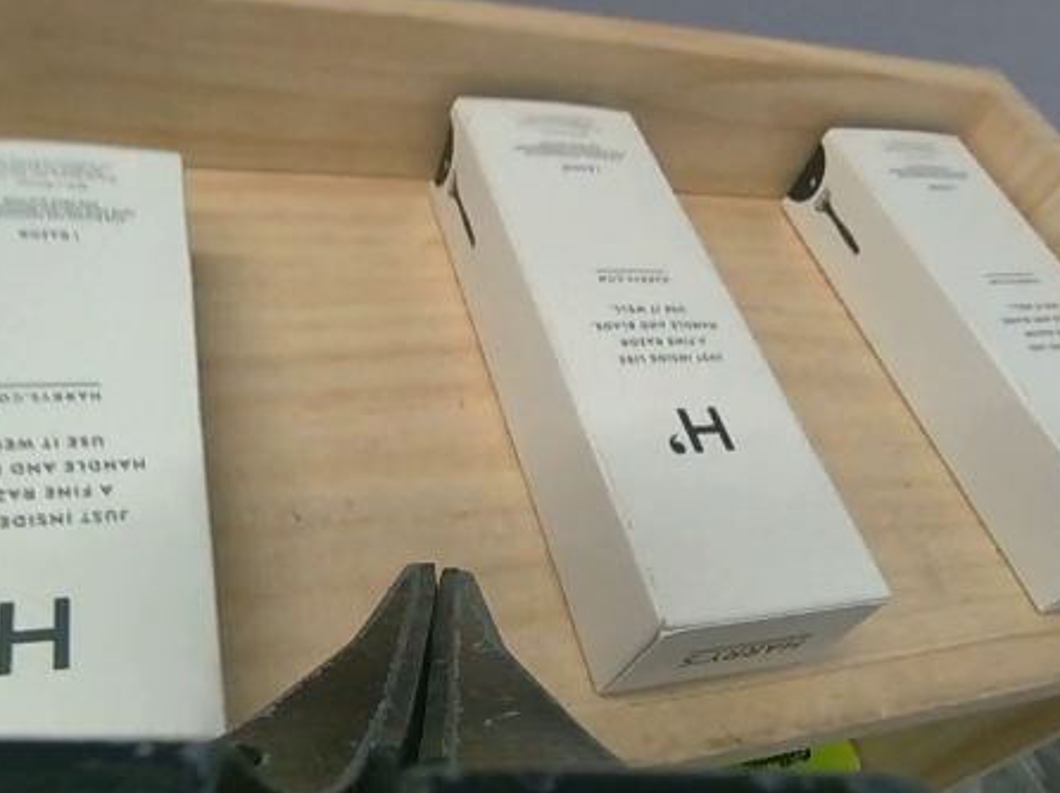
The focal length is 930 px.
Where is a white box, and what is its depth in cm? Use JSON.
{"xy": [711, 556], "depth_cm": 18.7}
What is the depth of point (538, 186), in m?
0.245
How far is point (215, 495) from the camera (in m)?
0.203
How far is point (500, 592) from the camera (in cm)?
20.7
